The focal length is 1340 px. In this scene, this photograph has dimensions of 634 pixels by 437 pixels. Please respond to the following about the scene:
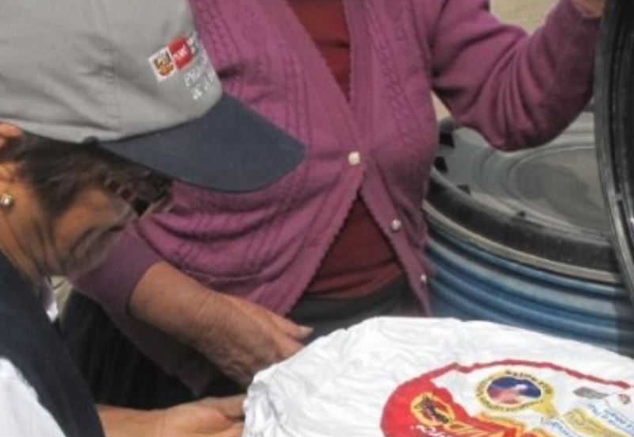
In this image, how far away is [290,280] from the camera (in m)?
2.21

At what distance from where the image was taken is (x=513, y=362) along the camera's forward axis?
1864mm

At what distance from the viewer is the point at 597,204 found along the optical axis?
98.0 inches

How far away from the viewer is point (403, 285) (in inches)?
94.5

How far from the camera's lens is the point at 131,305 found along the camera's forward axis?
219 cm

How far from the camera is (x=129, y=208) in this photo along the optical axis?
1.57 m

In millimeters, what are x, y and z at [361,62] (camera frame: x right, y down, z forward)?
(74, -256, 2235)

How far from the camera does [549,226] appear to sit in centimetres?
225

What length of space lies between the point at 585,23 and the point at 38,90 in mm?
1096

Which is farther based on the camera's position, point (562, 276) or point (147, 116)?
point (562, 276)

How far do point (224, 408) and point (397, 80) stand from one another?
0.62 m

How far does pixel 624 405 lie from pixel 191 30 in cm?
75

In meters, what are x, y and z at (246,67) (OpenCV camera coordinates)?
(-0.11, -0.24, 2.14)

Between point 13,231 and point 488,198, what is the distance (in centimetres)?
105

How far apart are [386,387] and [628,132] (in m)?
0.80

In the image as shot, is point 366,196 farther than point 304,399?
Yes

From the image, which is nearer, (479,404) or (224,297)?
(479,404)

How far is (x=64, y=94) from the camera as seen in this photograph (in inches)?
56.8

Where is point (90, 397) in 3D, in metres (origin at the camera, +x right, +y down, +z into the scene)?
(-0.27, 0.22, 1.63)

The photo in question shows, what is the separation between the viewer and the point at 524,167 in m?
2.61

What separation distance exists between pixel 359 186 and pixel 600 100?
45 centimetres
